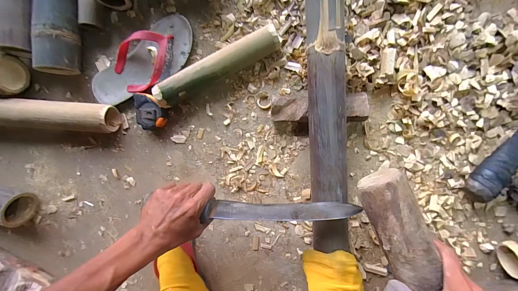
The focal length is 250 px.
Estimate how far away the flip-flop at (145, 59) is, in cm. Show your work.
Opposite edges: (91, 87), (192, 32)
True size ≈ 22.8 cm
Size in the image = √((192 − 91)² + (87 − 32)²) = 115 px
Distance = focal length × true size ÷ size in the image = 250 × 22.8 ÷ 115 = 49.6 cm
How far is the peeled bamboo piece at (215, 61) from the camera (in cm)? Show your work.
Opposite edges: (155, 99), (278, 34)
True size ≈ 26.3 cm
Size in the image = √((278 − 155)² + (99 − 34)²) = 139 px
Distance = focal length × true size ÷ size in the image = 250 × 26.3 ÷ 139 = 47.3 cm
